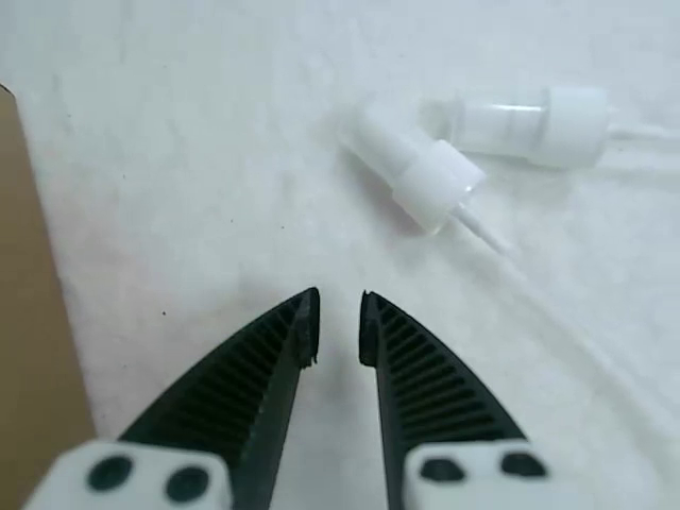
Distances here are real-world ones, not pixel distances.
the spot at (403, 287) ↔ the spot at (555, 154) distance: 6 cm
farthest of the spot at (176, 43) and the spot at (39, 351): the spot at (176, 43)
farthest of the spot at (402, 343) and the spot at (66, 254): the spot at (66, 254)
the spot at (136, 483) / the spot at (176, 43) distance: 16 cm
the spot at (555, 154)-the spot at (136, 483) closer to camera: the spot at (136, 483)
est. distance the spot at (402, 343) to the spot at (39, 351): 10 cm
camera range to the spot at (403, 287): 15 cm
